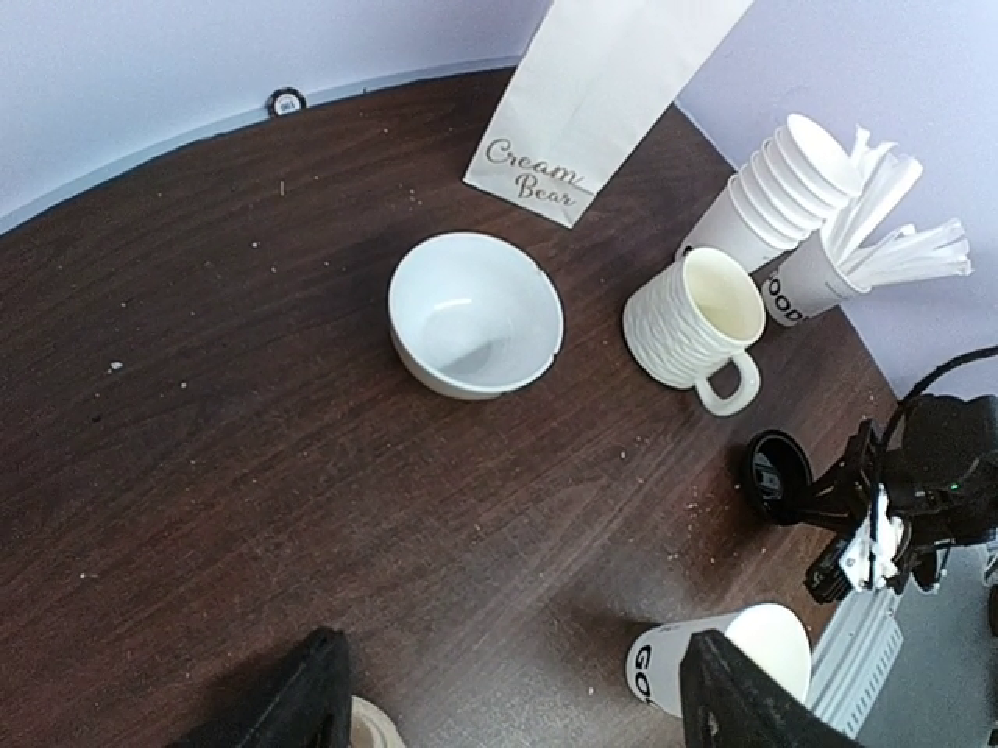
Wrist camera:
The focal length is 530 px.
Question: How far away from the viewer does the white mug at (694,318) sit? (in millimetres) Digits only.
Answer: 377

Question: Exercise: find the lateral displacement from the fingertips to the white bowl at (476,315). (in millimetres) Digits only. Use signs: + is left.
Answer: 31

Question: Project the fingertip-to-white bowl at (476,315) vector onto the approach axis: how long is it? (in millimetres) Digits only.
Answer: 309

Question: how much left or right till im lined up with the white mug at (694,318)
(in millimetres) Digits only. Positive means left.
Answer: -132

